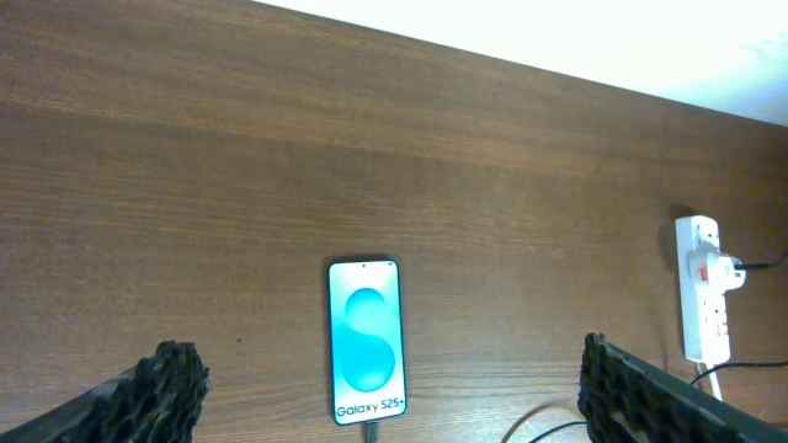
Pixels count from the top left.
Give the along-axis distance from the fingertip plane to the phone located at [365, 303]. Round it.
Looks like 26 centimetres.
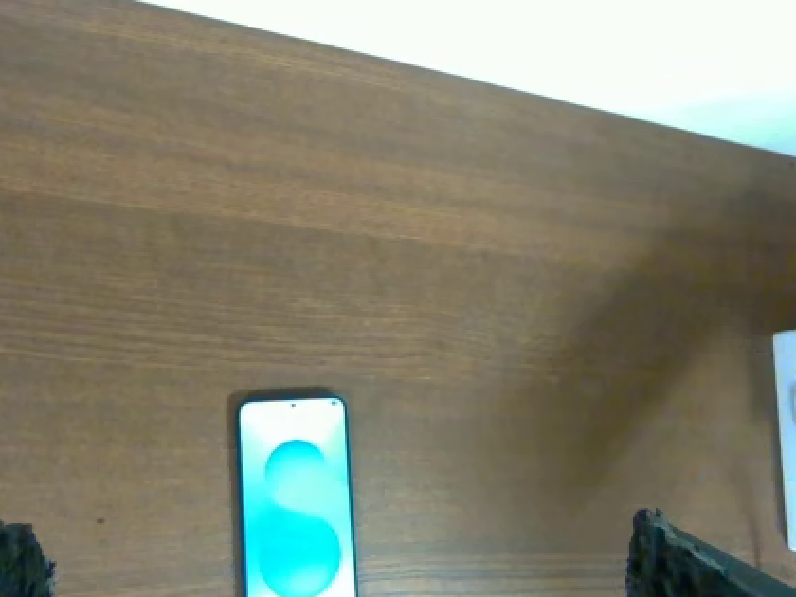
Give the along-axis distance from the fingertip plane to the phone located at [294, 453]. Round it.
Looks like 26 centimetres.
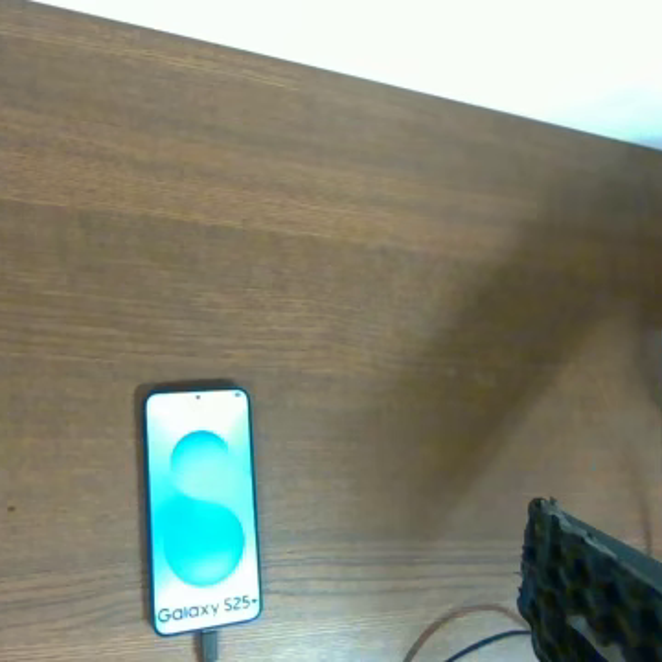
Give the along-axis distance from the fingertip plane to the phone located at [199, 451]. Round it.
Looks like 26 centimetres.
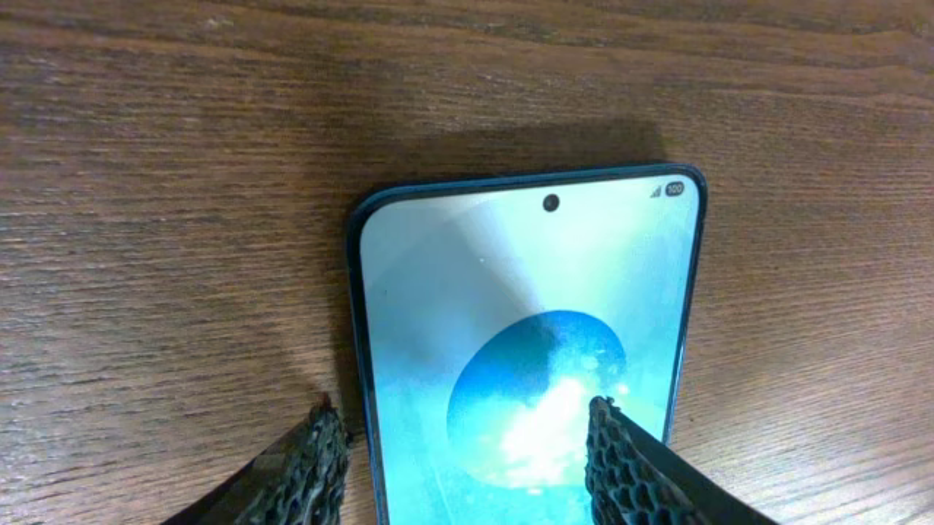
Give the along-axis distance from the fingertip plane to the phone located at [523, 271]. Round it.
Looks like 1 centimetre.
